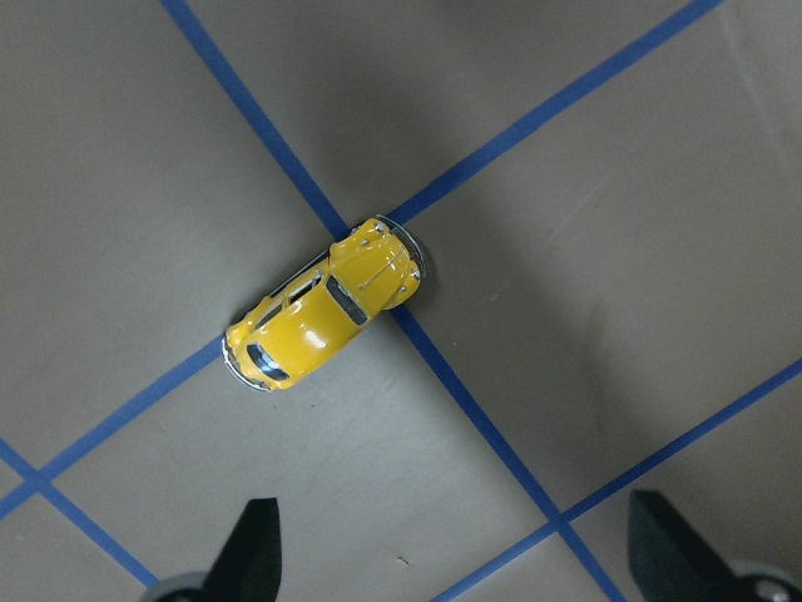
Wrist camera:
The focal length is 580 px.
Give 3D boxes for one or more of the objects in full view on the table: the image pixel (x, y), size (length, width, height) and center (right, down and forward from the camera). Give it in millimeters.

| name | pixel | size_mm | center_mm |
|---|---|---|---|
| yellow toy car | [308, 319] | [121, 45, 34] | [-43, 4, 304] |

